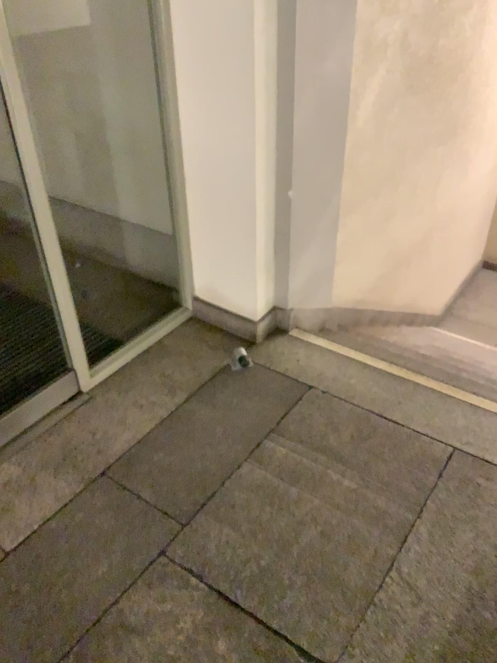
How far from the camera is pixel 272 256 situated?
2.28 m

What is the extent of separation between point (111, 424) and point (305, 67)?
57.3 inches

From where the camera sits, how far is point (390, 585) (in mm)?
1493

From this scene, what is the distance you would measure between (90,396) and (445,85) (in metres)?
2.94

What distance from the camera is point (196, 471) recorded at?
183 centimetres

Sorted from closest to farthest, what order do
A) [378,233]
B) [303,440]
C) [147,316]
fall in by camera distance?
[303,440], [147,316], [378,233]

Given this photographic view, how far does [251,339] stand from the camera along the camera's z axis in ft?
7.97

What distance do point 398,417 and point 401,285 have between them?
226cm

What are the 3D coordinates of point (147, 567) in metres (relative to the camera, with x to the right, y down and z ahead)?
(-0.28, 0.68, 1.55)

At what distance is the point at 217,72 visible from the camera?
191 centimetres

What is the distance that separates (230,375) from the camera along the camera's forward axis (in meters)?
2.24

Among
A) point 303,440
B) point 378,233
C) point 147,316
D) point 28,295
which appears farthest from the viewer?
point 378,233

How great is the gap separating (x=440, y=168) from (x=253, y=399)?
105 inches

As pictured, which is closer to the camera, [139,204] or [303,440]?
[303,440]

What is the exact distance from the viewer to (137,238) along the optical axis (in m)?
2.80

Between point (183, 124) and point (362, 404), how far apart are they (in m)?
1.25

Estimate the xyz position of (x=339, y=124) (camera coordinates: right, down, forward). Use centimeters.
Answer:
(39, -84, 233)

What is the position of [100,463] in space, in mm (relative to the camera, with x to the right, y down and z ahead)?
(-492, 467, 1864)

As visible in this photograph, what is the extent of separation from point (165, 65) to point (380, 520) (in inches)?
67.3

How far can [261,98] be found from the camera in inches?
73.8

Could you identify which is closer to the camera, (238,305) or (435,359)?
(238,305)

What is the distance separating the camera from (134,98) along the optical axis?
2.35m

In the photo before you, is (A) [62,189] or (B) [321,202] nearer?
(B) [321,202]
